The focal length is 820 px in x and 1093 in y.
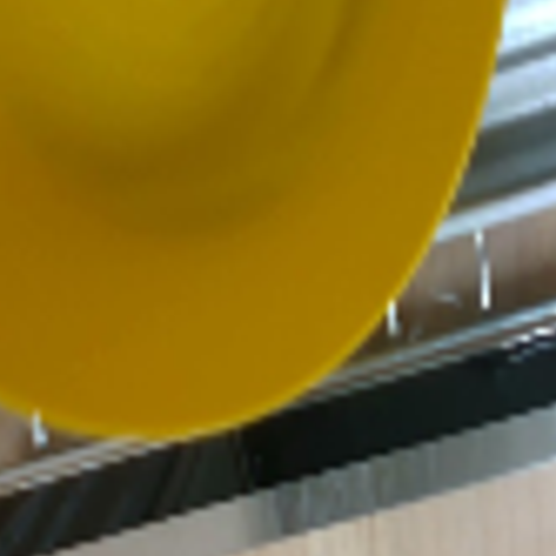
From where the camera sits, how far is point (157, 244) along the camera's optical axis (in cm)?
16.0

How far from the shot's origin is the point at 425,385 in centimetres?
26.1

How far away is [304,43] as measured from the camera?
6.32 inches

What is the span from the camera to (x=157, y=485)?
261mm

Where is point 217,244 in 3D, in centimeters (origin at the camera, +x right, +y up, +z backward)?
(-1.1, 0.5, -15.7)

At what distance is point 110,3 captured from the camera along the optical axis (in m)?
0.169

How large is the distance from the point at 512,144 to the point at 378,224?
5.0cm

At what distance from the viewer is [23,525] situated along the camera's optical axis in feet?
0.863

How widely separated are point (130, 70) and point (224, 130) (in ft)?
0.070

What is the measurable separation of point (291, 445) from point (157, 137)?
114 millimetres

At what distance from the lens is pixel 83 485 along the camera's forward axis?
0.262 meters

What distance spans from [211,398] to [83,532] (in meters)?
0.142

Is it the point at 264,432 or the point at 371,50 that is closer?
the point at 371,50

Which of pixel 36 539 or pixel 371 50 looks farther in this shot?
pixel 36 539

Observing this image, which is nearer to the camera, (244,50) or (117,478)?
(244,50)

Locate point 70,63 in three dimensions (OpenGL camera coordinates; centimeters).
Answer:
(-4.1, 3.2, -17.0)

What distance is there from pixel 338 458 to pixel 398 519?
59mm

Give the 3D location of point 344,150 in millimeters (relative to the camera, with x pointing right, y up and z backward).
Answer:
(12, 17, -150)

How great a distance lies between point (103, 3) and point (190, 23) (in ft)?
0.056

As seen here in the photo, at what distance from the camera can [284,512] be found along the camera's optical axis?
26.3cm

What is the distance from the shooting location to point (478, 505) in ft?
1.009
